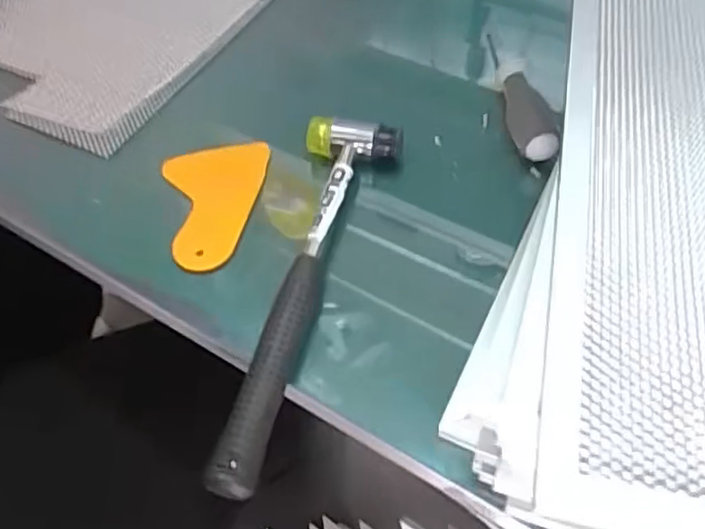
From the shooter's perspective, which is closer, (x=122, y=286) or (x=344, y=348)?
(x=122, y=286)

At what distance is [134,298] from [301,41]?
1.746ft

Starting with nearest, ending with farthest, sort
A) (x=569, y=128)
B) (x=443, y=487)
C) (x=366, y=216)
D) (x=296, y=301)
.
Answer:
(x=569, y=128), (x=443, y=487), (x=296, y=301), (x=366, y=216)

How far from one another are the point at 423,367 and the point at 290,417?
274 mm

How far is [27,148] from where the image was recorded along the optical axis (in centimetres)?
46.9

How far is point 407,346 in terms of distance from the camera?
844mm

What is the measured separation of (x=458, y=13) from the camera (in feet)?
3.761

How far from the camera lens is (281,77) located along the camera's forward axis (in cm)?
88.5

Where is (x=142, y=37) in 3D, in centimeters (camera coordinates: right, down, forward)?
(-22.4, -24.3, 70.7)

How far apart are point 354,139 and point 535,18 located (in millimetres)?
845

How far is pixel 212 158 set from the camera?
44.6 centimetres

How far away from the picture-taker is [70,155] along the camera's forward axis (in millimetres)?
462

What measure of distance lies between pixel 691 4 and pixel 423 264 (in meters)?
0.666

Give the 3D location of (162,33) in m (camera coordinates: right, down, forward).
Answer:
(-0.207, -0.251, 0.720)

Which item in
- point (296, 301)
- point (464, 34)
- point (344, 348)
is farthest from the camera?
point (464, 34)

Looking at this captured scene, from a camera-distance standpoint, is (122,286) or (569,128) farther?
(122,286)

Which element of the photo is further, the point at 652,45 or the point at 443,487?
the point at 652,45

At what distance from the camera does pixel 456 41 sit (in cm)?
122.8

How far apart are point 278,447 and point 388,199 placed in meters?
0.433

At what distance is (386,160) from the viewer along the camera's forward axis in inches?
16.86

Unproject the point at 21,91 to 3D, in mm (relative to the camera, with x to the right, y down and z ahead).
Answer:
(-252, -132, 503)

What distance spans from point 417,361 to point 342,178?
487 millimetres

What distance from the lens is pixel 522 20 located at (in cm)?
114.2
